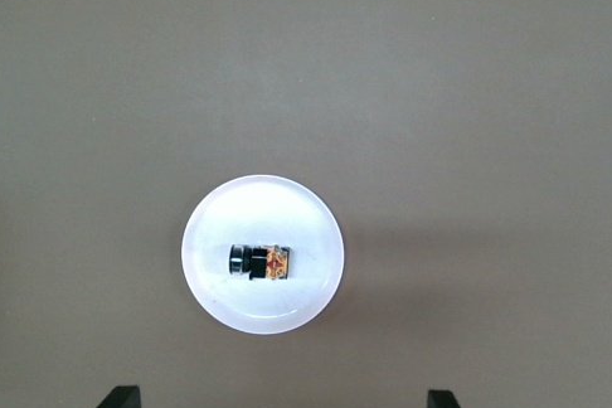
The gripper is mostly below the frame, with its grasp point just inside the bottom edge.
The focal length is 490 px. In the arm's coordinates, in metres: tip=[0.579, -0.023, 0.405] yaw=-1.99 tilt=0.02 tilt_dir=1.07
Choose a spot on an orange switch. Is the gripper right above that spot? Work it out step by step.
Orange switch: at (258, 258)
Going straight down, the gripper lands at: (316, 238)
Offset right in the picture: about -0.063 m
Offset up in the picture: about -0.020 m
Picture right, in the arm's axes = (cos(yaw), sin(yaw)) = (cos(-1.99), sin(-1.99)) = (-0.407, -0.913)
Picture up, in the arm's axes = (-sin(yaw), cos(yaw)) = (0.913, -0.407)
Move = offset right * picture right + offset up * picture up = -0.063 * (-0.407, -0.913) + (-0.020) * (0.913, -0.407) = (0.007, 0.066) m
New position = tip + move = (0.579, -0.023) + (0.007, 0.066) = (0.586, 0.043) m
Length of the move = sqrt(0.007^2 + 0.066^2) = 0.066 m
Lined up (within 0.02 m)? 0.066 >= 0.02, so no
